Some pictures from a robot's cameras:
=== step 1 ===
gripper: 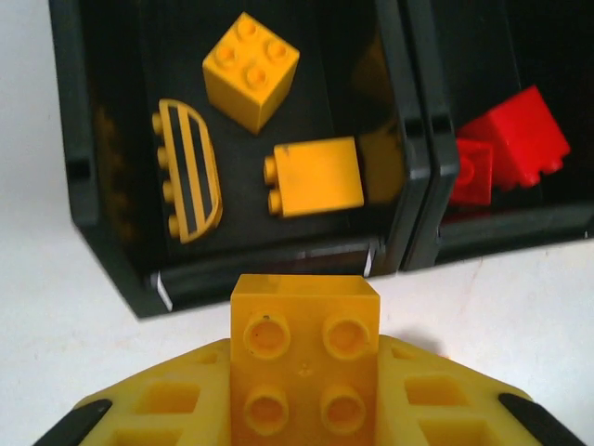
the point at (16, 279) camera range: 181 millimeters
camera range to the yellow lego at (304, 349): 74 millimeters
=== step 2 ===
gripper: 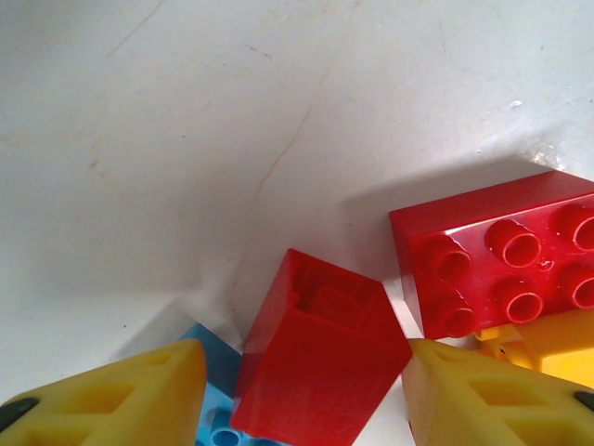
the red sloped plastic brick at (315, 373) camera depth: 84 millimeters
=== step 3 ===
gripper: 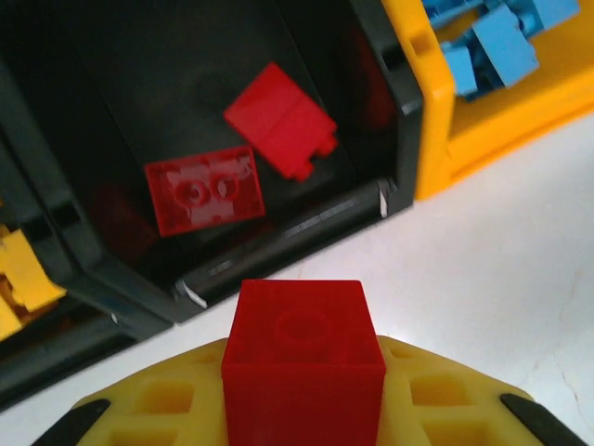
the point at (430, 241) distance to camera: 202 millimeters
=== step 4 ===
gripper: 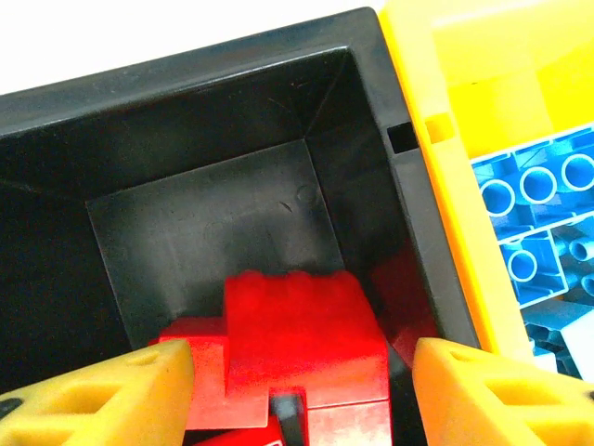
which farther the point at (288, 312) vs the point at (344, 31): The point at (288, 312)
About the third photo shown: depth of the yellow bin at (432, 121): 124 millimeters
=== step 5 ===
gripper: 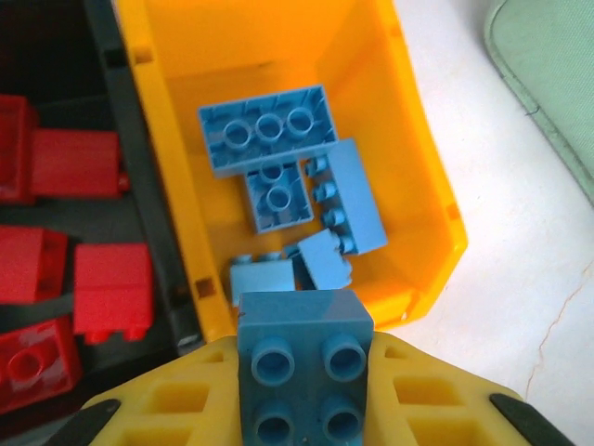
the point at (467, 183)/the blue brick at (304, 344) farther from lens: The point at (467, 183)
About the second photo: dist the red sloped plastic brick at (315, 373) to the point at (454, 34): 87 millimeters
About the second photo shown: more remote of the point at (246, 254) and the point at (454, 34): The point at (246, 254)
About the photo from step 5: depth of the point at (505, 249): 268 millimeters
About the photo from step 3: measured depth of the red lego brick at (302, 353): 68 millimeters
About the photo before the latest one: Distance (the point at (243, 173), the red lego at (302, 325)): 69 millimeters
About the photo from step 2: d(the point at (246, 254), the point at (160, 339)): 43 millimeters
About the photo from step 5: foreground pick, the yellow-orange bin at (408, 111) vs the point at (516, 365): The yellow-orange bin at (408, 111)
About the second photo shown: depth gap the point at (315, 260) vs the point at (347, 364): 23 millimeters
